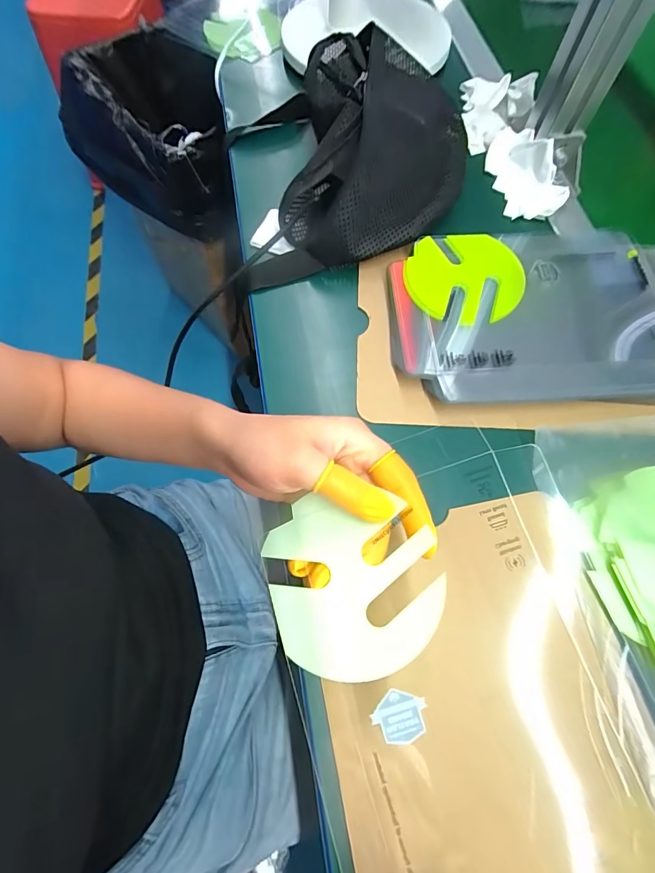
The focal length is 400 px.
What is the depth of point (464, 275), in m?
0.333
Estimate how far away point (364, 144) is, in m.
0.344
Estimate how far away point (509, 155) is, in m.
0.401
